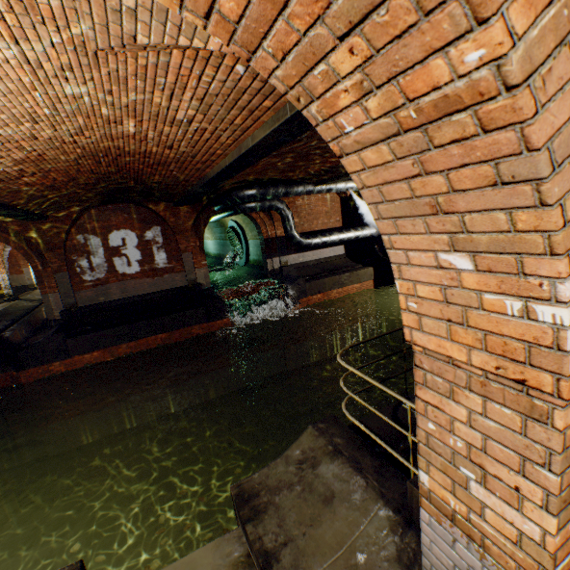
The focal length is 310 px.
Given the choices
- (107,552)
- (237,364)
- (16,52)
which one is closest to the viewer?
(16,52)

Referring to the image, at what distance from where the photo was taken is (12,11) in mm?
2085

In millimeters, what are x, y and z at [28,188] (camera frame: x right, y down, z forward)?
(-5766, -2170, 6968)

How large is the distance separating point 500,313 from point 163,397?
1405 centimetres

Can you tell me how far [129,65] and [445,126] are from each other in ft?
10.4

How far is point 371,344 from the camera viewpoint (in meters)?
17.5

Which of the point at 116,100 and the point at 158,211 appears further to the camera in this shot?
the point at 158,211

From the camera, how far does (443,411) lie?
1552 millimetres

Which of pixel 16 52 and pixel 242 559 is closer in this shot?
pixel 16 52

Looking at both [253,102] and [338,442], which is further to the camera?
[338,442]

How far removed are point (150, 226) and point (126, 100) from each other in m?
11.2

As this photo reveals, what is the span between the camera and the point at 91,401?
11840 millimetres

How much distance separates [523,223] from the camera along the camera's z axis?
0.92m

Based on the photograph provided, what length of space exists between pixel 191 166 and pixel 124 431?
11150 mm

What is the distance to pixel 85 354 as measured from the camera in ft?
37.9

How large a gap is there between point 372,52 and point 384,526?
3.71 m

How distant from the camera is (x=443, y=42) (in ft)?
2.38

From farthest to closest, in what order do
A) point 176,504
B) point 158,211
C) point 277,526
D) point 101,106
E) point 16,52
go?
point 158,211 → point 176,504 → point 101,106 → point 277,526 → point 16,52

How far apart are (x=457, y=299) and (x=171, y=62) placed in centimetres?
311

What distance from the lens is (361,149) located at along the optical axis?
1190 mm

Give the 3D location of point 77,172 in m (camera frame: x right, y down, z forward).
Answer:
(-4.55, -2.46, 6.81)

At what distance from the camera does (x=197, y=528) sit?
9.10 meters

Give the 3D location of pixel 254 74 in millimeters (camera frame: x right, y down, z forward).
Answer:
(-286, -1986, 2933)
